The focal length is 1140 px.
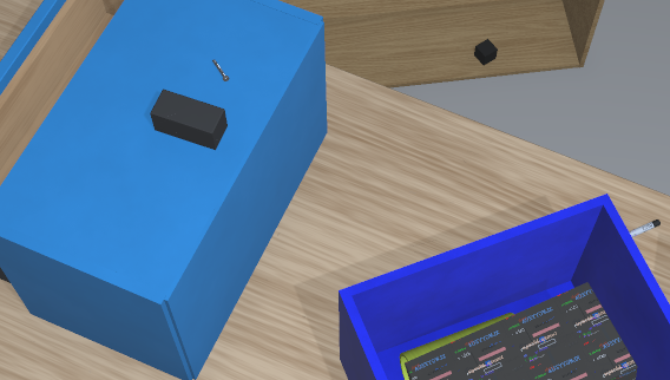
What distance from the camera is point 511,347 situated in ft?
3.270

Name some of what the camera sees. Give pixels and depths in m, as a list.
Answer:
- block (189, 119): 0.998 m

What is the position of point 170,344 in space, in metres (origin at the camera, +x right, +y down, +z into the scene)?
(-0.149, 0.139, 1.034)

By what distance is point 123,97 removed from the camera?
1.046 metres

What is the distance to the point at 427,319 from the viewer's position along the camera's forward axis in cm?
110.3

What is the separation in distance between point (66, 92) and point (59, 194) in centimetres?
10.5

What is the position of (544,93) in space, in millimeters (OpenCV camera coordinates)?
(409, -188, 2232)

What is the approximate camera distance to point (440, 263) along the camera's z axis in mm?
994

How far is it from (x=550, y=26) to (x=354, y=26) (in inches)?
15.47

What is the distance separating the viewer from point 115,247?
97.3 centimetres

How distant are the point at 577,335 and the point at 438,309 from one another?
5.96 inches

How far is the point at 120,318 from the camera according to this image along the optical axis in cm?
103.1

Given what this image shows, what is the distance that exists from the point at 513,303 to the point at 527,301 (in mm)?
15

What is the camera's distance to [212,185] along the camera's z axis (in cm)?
100.1

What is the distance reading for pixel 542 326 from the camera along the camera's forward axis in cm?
100.2
